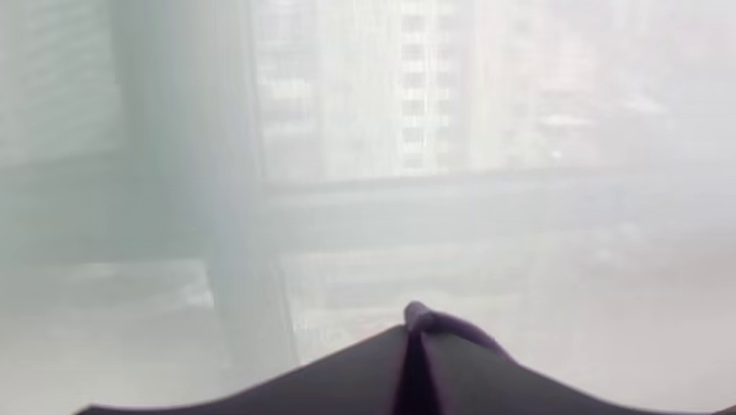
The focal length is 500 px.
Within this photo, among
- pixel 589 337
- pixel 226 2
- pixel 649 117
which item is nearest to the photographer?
pixel 226 2

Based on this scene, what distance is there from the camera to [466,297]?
20.68 inches

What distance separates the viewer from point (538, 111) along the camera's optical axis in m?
0.436

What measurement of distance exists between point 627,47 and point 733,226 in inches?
12.17

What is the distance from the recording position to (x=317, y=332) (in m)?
0.530

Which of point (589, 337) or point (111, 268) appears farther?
point (589, 337)

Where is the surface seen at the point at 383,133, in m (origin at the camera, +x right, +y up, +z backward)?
(0.013, 0.064, -0.433)

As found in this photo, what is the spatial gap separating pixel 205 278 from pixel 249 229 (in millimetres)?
76

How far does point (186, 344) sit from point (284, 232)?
18.6cm

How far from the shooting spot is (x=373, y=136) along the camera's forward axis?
434 millimetres

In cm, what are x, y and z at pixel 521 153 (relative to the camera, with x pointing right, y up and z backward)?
(14.4, 5.1, -45.5)

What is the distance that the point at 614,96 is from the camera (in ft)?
1.424

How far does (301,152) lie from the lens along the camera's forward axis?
43.4cm

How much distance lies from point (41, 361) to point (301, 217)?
407 millimetres

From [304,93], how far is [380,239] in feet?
0.522

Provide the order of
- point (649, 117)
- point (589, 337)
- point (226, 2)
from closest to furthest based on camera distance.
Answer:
point (226, 2) → point (649, 117) → point (589, 337)

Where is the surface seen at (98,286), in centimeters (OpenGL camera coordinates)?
(-28.9, -8.2, -47.5)

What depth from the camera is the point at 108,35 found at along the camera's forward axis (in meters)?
0.365

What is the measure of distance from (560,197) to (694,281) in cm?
27.0

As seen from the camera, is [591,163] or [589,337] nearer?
[591,163]

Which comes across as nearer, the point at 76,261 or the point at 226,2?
the point at 226,2

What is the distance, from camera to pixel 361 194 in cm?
45.9

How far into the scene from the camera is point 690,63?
0.422m
